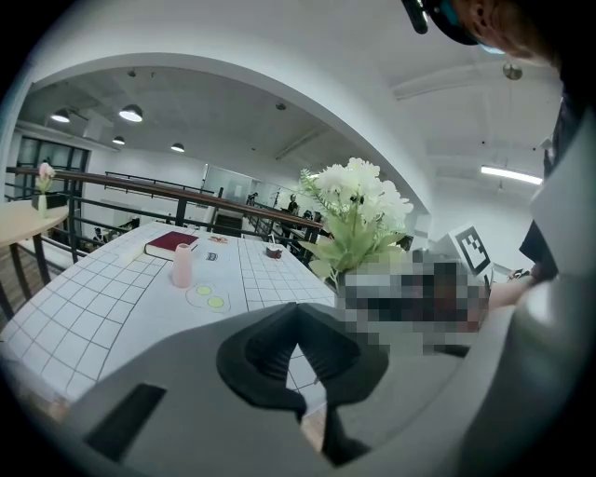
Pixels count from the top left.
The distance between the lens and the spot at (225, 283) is 448mm.
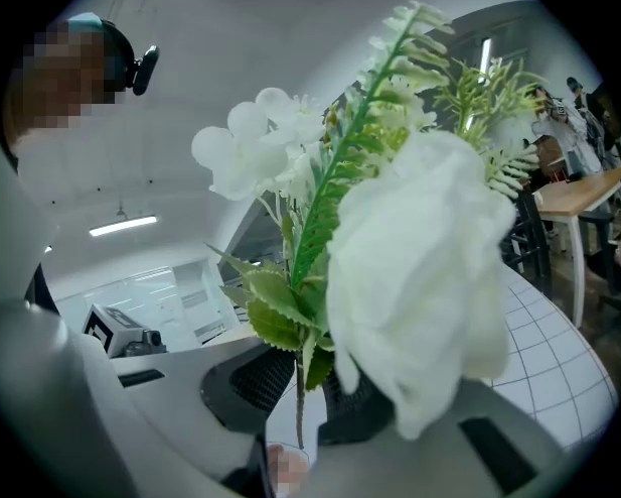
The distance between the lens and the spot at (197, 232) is 3105mm.
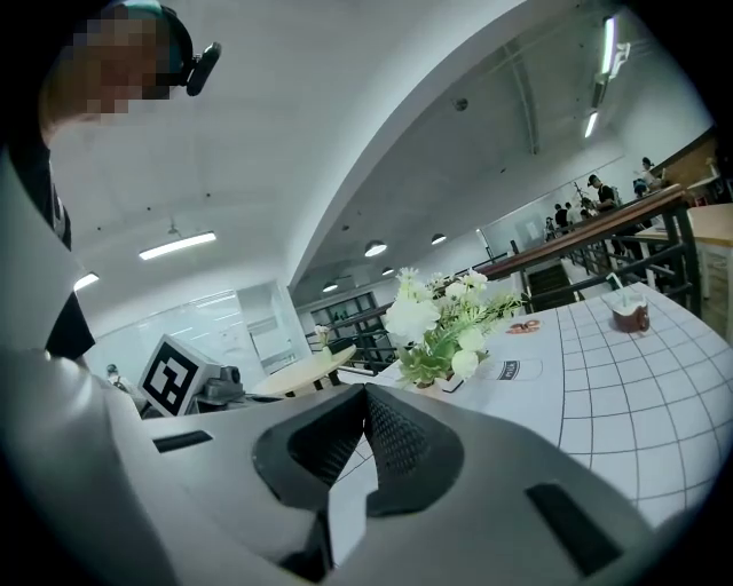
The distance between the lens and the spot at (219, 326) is 2623mm.
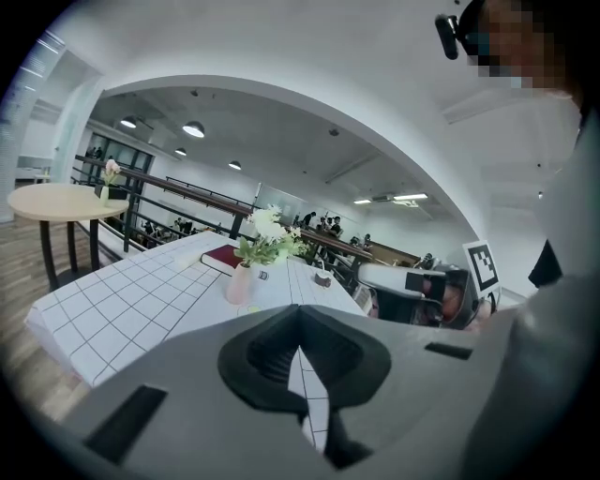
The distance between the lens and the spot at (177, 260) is 447mm.
